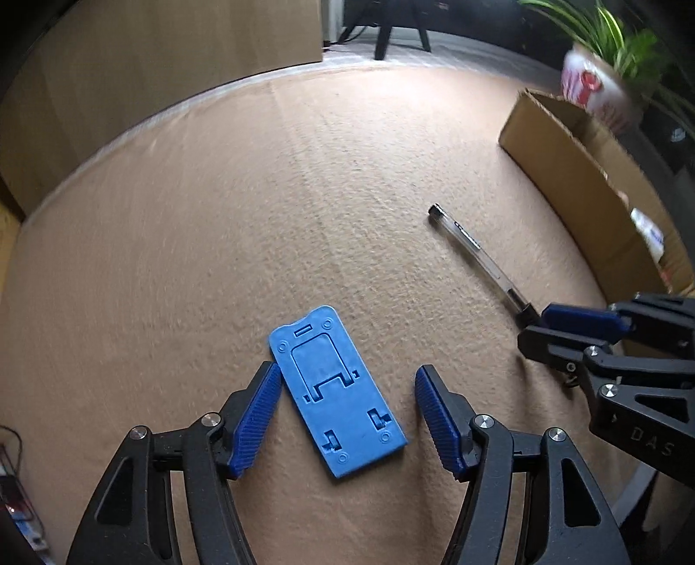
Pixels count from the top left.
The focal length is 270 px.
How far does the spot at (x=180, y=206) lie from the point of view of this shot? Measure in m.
Maybe 0.177 m.

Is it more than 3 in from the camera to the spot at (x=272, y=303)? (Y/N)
Y

